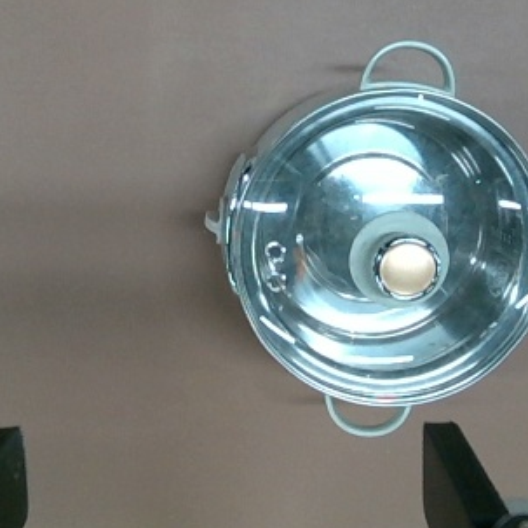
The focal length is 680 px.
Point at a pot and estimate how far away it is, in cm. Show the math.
Pixel: (382, 222)
Opposite edges: (260, 338), (518, 144)
Size in pixels = sqrt((518 - 260)^2 + (338 - 144)^2) = 323 px
Actual size: about 24.7 cm
Distance from the camera = focal length * actual size / size in pixels = 680 * 24.7 / 323 = 52.0 cm
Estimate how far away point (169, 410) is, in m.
0.660
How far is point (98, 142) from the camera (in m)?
0.626
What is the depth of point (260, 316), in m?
0.511
